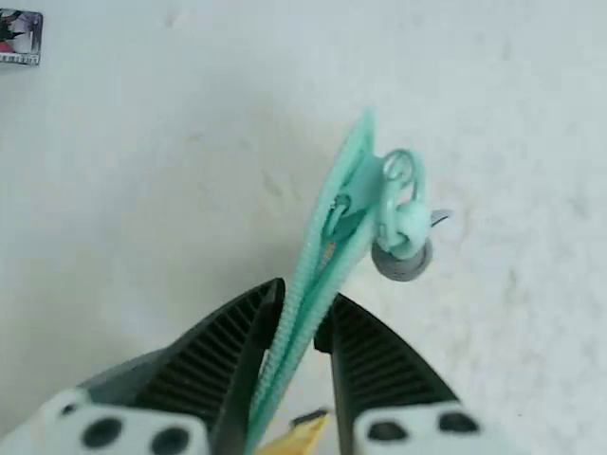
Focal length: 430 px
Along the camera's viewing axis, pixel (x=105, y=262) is 34.5 cm out.
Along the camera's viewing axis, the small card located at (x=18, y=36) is 37.7 cm out.
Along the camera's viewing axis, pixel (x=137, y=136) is 35.5 cm out.
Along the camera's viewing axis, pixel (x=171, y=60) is 35.8 cm out.
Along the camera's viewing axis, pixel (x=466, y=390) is 28.3 cm out.
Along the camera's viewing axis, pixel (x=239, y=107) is 34.1 cm out.
